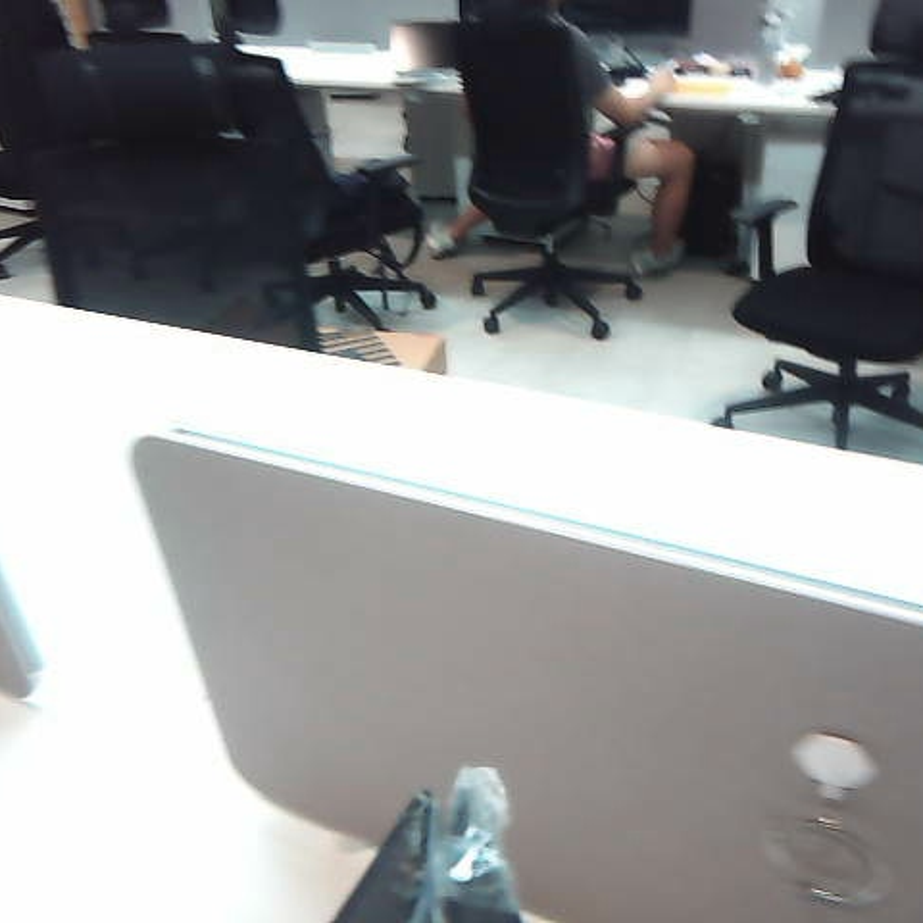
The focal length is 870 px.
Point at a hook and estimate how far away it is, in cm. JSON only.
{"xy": [837, 764], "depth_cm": 40.9}
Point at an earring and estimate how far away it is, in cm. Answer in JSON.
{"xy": [827, 854], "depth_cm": 44.8}
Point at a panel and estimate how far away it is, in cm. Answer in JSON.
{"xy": [539, 695], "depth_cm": 47.2}
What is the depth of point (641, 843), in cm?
50.4
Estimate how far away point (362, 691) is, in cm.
54.0
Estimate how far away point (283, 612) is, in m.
0.53
